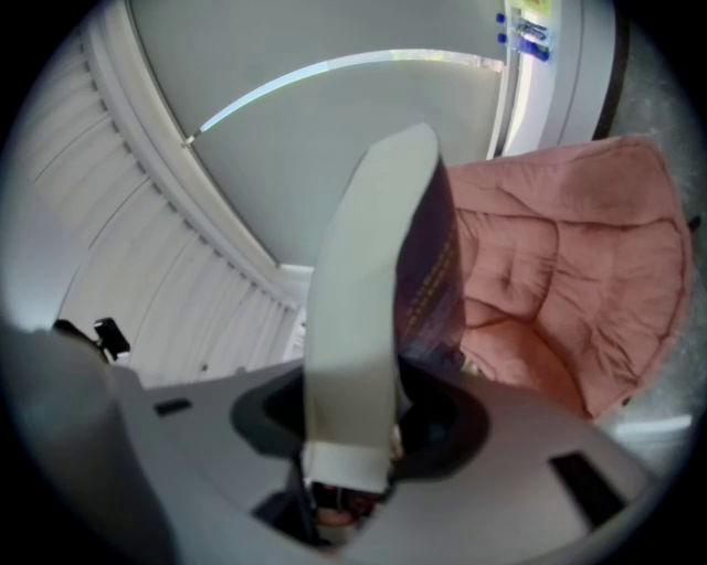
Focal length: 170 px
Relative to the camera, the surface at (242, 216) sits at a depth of 1.45 meters.
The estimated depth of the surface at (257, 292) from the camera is 2.28 meters.
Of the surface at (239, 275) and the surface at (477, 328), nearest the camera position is the surface at (477, 328).
